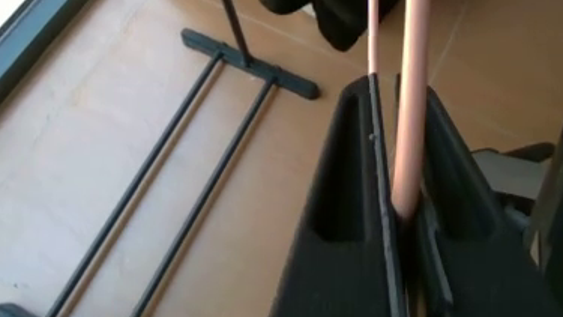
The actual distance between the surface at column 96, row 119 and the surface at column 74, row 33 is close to 0.28m.
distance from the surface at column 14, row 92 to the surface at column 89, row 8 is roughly 0.30m
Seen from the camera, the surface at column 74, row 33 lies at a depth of 1.39m.
